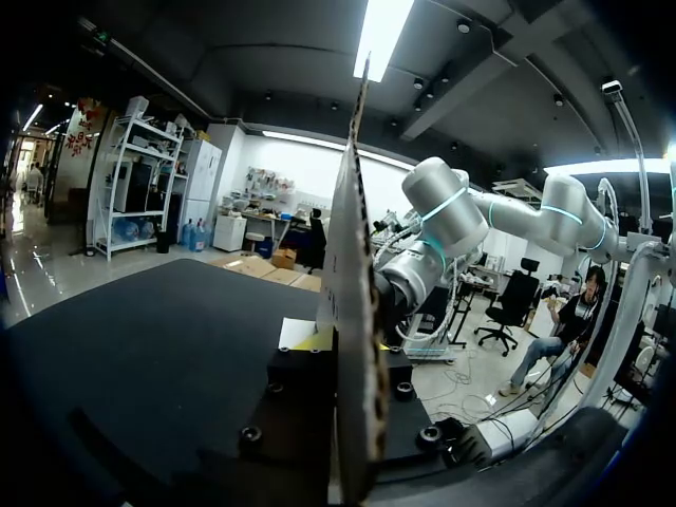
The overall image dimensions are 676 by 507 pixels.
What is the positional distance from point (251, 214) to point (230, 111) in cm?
259.1

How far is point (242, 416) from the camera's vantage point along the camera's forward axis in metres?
0.19

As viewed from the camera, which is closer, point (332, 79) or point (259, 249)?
point (332, 79)

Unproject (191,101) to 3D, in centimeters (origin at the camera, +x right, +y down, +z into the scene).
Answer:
(-296.9, -292.0, 300.8)

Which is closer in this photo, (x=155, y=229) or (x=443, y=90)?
(x=443, y=90)

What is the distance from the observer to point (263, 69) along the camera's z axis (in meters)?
2.81

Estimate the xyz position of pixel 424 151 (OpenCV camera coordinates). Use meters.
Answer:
(1.860, -2.128, 4.378)

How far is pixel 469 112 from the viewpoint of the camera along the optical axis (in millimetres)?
2809

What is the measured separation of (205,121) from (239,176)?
5.598ft

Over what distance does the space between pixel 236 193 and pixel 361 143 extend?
9.735ft

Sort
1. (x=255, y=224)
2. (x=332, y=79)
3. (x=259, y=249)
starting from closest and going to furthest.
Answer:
(x=332, y=79), (x=259, y=249), (x=255, y=224)

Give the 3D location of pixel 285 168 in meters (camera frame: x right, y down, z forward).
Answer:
(-1.245, -1.816, 4.800)

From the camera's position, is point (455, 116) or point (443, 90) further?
point (455, 116)

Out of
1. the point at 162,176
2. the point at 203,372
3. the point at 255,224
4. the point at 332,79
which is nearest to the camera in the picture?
the point at 203,372

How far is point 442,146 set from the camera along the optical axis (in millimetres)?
4365

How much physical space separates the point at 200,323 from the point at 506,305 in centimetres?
323.9

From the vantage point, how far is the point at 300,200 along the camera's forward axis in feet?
15.91

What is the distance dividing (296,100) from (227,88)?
5.194 feet

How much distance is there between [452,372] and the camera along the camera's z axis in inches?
60.81

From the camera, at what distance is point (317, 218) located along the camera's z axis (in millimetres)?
3742

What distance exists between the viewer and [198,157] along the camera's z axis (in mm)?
3142

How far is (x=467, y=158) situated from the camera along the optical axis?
442.5 cm

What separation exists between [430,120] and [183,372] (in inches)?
158.56
